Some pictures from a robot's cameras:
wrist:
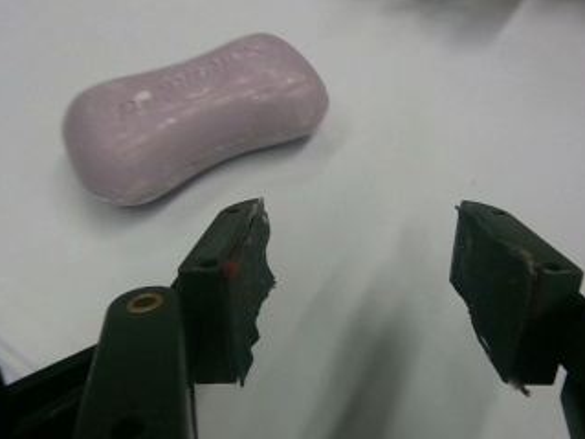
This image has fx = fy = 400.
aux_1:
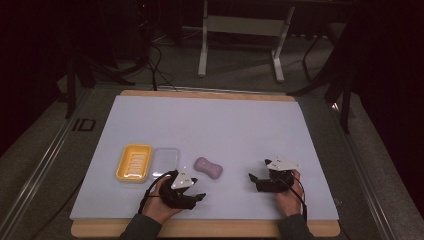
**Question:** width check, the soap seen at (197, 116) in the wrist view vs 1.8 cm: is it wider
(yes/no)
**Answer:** Yes

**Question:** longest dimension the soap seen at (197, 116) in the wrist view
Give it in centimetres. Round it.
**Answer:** 9 cm

